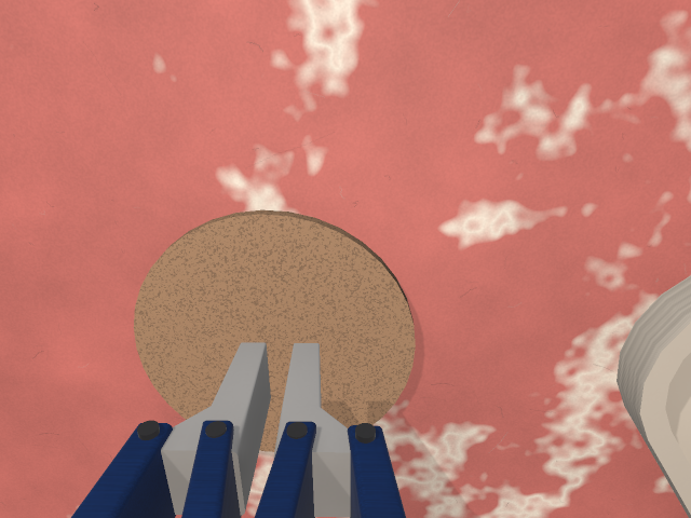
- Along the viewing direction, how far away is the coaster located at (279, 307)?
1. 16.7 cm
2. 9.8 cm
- 1
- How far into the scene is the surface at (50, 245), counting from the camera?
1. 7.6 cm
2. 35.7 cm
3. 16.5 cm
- 3
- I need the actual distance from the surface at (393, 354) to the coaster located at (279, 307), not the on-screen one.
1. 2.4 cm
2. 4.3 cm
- 2
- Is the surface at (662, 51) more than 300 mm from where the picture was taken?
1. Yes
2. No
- 2
